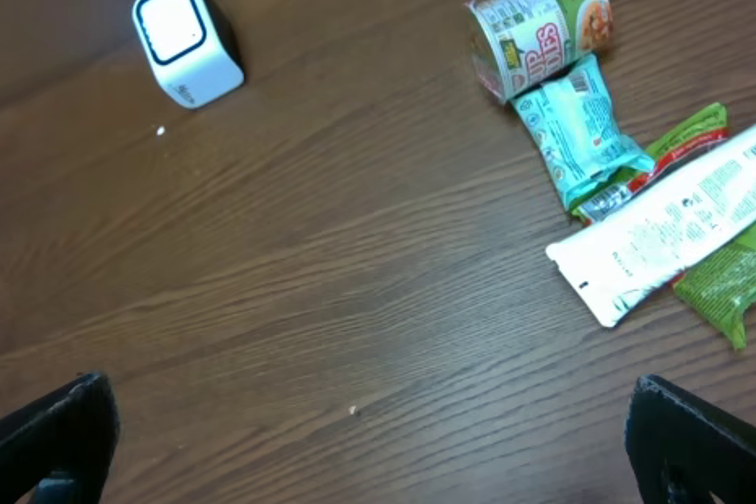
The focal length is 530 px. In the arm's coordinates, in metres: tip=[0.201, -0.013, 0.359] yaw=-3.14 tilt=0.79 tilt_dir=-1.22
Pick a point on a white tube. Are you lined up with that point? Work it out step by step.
White tube: pixel (621, 257)
Spot straight below the gripper: (518, 380)
Offset right in the image ≈ 0.083 m
Offset up in the image ≈ 0.087 m
Image right, in the arm's axes = (cos(yaw), sin(yaw)) = (cos(-3.14), sin(-3.14)) = (-1.000, -0.002)
Image up, in the arm's axes = (-sin(yaw), cos(yaw)) = (0.002, -1.000)
Move = offset right · image right + offset up · image up = 0.083 · (-1.000, -0.002) + 0.087 · (0.002, -1.000) = (-0.083, -0.087) m
Target = tip + move = (0.201, -0.013) + (-0.083, -0.087) = (0.118, -0.100) m
Length of the move = √((-0.083)² + (-0.087)²) = 0.120 m
Lined up (within 0.02 m)? 0.120 ≥ 0.02, so no
